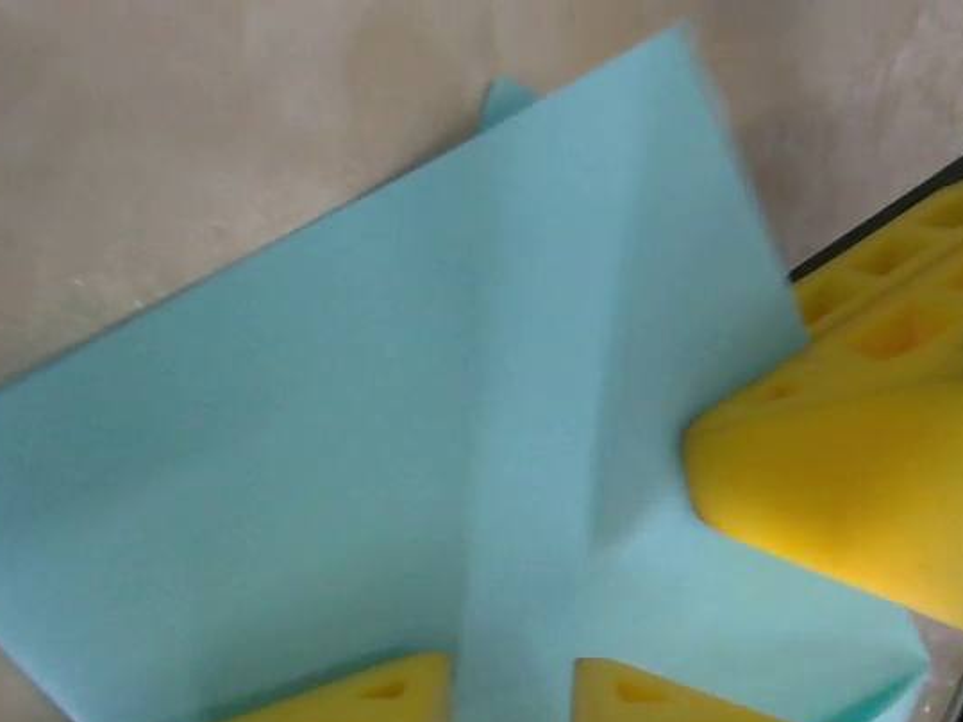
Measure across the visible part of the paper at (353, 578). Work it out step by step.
Real size ≈ 9.8 cm
Edge pixels: (77, 720), (785, 357)
Apparent size = √((785 - 77)² + (720 - 357)²) = 796 px
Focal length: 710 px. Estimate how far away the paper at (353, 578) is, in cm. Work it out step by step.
Distance from the camera = focal length · real size / apparent size = 710 · 9.8 / 796 = 8.7 cm
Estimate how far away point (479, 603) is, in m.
0.098
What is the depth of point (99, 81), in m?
0.064
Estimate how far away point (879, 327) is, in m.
0.088
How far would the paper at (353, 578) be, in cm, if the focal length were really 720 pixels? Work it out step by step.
Distance from the camera = focal length · real size / apparent size = 720 · 9.8 / 796 = 8.9 cm
